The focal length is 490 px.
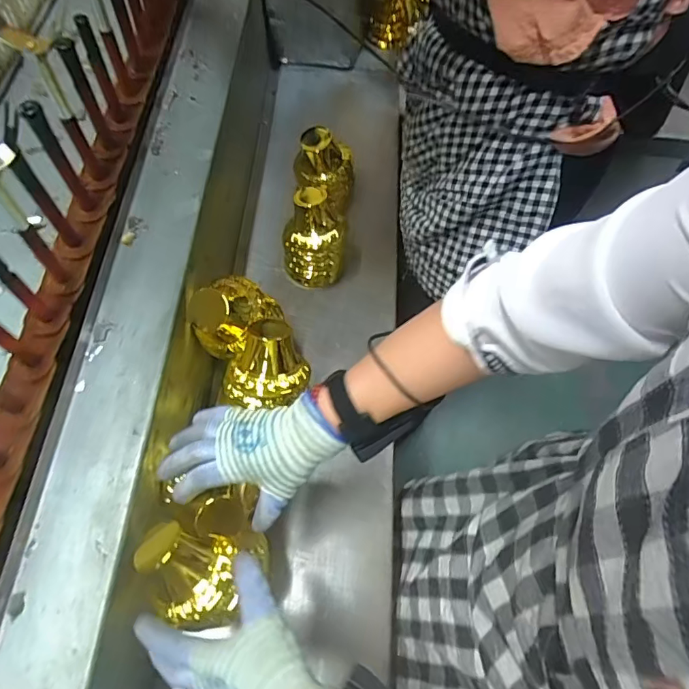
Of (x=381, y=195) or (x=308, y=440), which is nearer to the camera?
(x=308, y=440)

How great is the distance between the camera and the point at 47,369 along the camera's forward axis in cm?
52.5

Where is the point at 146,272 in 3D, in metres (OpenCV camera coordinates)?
(-0.237, -0.086, 0.592)

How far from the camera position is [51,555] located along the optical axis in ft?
1.519

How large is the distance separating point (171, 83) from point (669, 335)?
739 mm

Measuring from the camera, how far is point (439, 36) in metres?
0.566

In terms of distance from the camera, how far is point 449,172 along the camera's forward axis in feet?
2.115

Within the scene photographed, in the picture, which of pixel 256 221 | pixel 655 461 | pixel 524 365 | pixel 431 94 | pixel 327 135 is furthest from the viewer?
pixel 256 221

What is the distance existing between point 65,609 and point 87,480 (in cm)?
11.3

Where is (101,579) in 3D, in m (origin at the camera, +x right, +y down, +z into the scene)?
(-0.225, 0.217, 0.457)

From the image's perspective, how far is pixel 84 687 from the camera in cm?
41.7

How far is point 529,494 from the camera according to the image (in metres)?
0.489

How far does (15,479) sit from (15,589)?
0.098 m

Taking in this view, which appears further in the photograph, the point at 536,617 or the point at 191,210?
the point at 191,210

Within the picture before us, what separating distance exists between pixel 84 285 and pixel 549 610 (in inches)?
22.21

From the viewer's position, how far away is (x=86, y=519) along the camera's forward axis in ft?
1.556

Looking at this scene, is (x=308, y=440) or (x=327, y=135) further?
(x=327, y=135)

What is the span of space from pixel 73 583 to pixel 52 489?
0.092 meters

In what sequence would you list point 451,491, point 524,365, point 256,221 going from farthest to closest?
1. point 256,221
2. point 451,491
3. point 524,365

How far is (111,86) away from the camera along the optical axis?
63.2cm

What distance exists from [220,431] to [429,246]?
1.347 feet

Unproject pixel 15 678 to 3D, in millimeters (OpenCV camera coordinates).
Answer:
(-280, 285, 422)

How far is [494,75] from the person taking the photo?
1.726 feet
